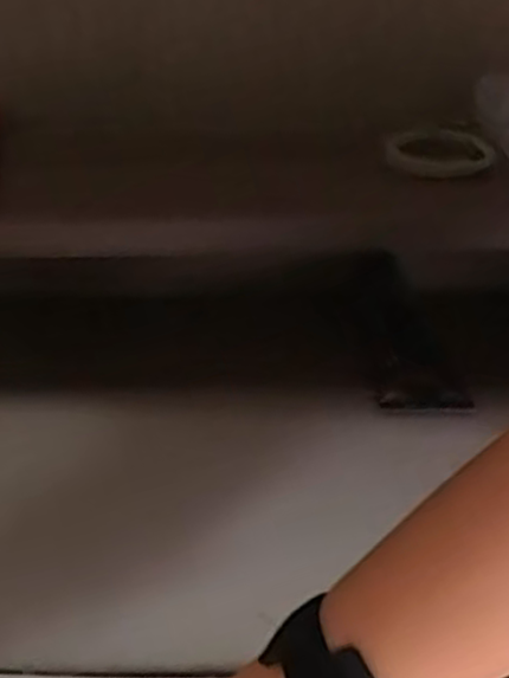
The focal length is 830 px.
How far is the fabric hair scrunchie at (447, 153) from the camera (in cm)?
40.2
